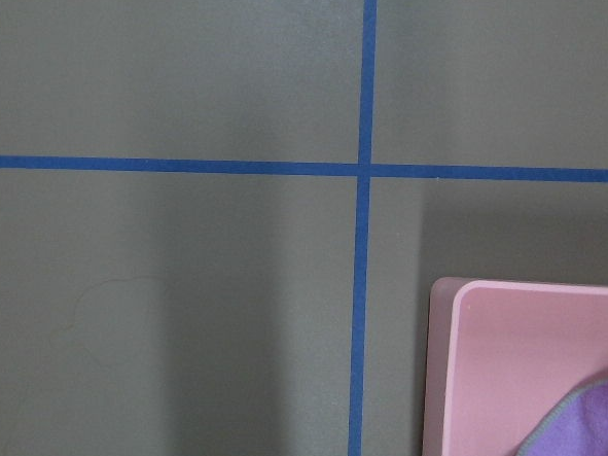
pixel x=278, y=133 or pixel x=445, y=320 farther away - Pixel x=278, y=133
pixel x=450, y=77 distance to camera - 0.368 m
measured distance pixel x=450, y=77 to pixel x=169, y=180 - 0.235 m
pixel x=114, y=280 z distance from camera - 0.383 m
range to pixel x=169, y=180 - 0.380 m
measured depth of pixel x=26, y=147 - 0.386 m
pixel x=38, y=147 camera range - 0.386 m
